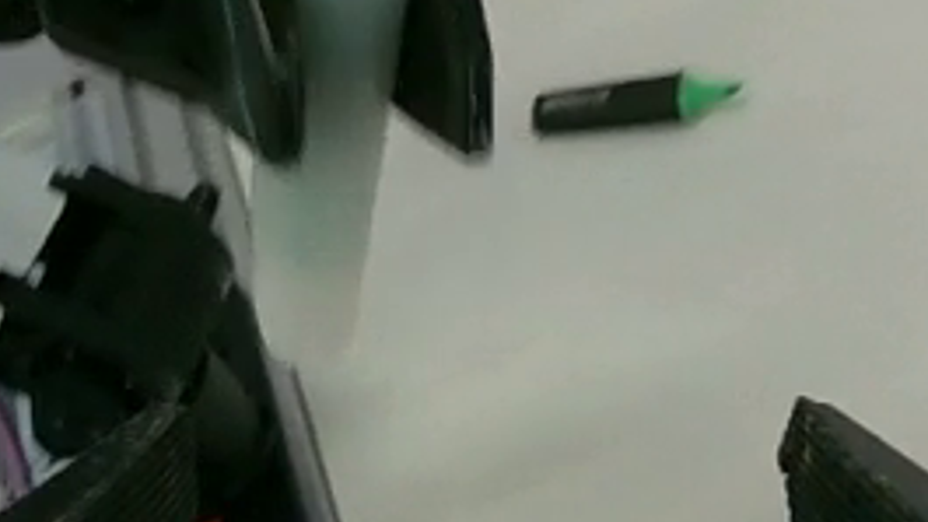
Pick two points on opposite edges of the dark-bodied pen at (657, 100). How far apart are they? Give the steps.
Physical size ≈ 9.6 cm
Opposite edges: (532, 112), (738, 93)
Size in pixels = √((738 - 532)² + (112 - 93)²) = 207 px
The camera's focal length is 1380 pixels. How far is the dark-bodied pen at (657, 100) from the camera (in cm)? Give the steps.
Depth = focal length · physical size / size in pixels = 1380 · 9.6 / 207 = 64.0 cm
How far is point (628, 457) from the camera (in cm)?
53.0
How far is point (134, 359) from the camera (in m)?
0.465
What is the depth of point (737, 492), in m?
0.508
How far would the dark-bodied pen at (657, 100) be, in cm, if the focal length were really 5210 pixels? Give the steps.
Depth = focal length · physical size / size in pixels = 5210 · 9.6 / 207 = 241.6 cm
